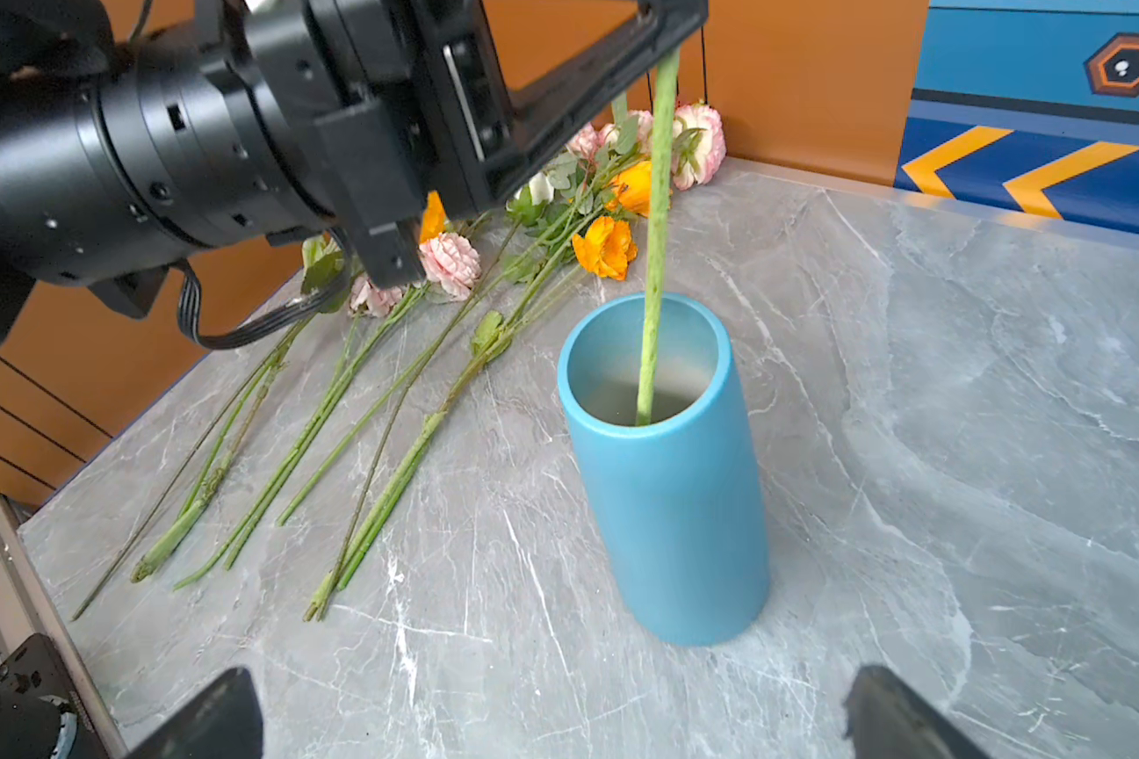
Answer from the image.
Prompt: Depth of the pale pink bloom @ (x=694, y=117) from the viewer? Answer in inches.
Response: Relative to the camera, the pale pink bloom @ (x=694, y=117) sits at a depth of 23.9 inches.

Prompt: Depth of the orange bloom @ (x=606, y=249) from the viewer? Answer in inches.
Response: Relative to the camera, the orange bloom @ (x=606, y=249) sits at a depth of 22.2 inches.

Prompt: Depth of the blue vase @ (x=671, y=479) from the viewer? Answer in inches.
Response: Relative to the camera, the blue vase @ (x=671, y=479) sits at a depth of 9.2 inches.

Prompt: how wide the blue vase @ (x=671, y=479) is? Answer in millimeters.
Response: A gripper closing on the blue vase @ (x=671, y=479) needs an opening of about 74 millimeters.

